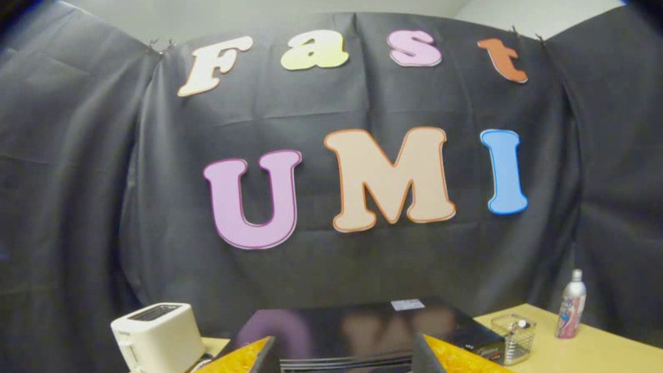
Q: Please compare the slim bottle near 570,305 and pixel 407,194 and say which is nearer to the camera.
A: The slim bottle near 570,305 is closest.
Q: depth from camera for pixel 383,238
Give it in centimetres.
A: Approximately 69.7 centimetres.
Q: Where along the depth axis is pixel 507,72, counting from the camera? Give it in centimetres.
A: Looks like 78.9 centimetres.
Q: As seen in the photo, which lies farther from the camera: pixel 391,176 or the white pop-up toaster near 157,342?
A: Pixel 391,176 is more distant.
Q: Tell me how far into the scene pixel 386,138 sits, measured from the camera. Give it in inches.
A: About 29.2 inches from the camera.
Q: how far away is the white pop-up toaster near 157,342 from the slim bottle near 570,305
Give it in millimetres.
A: That's roughly 884 millimetres.
